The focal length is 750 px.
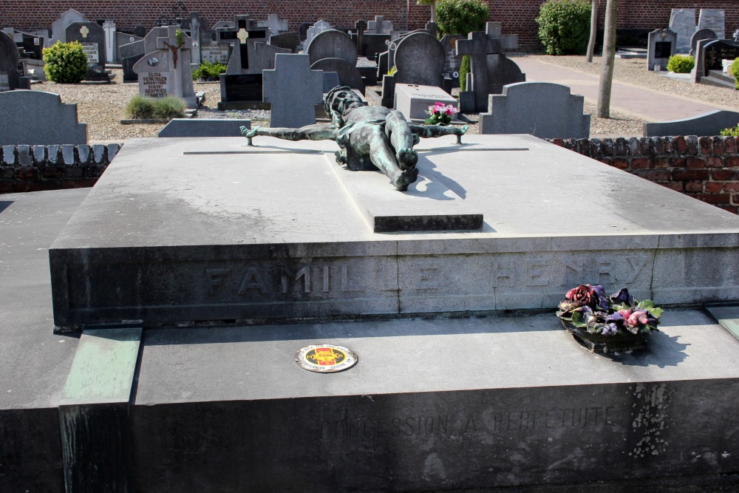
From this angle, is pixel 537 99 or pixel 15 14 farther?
pixel 15 14

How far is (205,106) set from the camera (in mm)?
14766

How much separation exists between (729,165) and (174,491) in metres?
6.82

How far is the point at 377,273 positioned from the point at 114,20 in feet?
93.5

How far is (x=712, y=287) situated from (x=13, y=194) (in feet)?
17.7

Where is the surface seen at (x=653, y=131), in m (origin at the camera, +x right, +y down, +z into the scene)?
(3.20, -1.29, 8.45)

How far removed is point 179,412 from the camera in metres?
2.92

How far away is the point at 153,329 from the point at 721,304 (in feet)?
9.23

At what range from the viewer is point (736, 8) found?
29688 mm

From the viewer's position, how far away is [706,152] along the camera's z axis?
25.6 ft

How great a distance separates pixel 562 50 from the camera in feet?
89.1

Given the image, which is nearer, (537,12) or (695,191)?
(695,191)

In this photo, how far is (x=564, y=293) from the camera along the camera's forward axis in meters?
3.72

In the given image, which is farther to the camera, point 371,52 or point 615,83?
point 371,52

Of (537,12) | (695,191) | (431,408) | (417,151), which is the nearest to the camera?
(431,408)

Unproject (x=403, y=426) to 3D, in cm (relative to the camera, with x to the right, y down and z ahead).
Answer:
(14, 73, 307)

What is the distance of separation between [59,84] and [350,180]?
15861mm

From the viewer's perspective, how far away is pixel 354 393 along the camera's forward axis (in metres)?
3.01

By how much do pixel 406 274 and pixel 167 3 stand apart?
28.1 meters

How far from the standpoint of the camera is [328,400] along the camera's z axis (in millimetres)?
2982

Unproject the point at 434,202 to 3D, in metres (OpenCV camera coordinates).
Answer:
(0.35, -0.24, 4.04)

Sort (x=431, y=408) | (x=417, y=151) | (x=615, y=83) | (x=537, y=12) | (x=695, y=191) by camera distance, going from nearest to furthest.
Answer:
(x=431, y=408)
(x=417, y=151)
(x=695, y=191)
(x=615, y=83)
(x=537, y=12)

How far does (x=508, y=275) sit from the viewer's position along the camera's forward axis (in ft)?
12.0
